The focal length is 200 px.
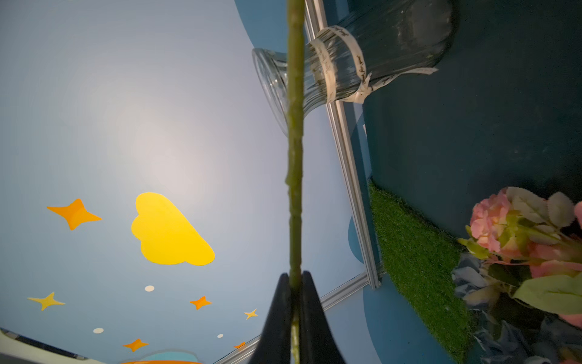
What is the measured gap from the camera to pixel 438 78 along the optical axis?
10.69 inches

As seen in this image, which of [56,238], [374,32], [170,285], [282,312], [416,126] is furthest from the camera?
[170,285]

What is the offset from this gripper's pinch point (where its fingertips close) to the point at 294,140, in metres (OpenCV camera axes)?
(-0.004, -0.062, -0.019)

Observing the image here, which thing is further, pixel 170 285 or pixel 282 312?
pixel 170 285

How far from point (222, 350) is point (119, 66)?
96.9cm

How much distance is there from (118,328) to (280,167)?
0.655 meters

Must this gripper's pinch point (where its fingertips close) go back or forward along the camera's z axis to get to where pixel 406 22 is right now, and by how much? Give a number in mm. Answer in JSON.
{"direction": "forward", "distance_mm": 118}

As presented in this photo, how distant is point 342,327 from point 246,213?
620mm

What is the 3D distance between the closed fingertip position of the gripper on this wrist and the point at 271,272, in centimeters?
65.1

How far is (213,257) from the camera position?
1.901ft

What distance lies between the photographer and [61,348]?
56.7cm

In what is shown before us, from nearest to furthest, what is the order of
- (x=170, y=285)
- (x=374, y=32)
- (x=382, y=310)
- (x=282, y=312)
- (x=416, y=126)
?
(x=282, y=312) < (x=374, y=32) < (x=416, y=126) < (x=170, y=285) < (x=382, y=310)

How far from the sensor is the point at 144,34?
1.072 ft

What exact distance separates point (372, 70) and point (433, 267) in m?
0.470

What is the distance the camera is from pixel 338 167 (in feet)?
1.857

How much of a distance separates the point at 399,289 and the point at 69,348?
1.059m

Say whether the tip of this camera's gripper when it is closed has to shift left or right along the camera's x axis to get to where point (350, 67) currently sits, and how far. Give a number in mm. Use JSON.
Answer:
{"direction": "right", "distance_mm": 58}

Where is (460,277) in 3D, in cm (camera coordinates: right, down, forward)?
(25.1, 14.6, 30.1)

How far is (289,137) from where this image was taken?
0.075 metres

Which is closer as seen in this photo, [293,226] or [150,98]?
[293,226]

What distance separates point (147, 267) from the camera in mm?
527

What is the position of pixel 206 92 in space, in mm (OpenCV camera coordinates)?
(-162, -141, 391)

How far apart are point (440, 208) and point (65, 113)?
67.2cm

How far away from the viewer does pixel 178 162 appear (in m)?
0.431

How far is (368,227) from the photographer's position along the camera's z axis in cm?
72.6

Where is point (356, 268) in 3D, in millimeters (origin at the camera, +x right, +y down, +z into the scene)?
(274, 372, 843)

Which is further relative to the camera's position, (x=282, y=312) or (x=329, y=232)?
(x=329, y=232)
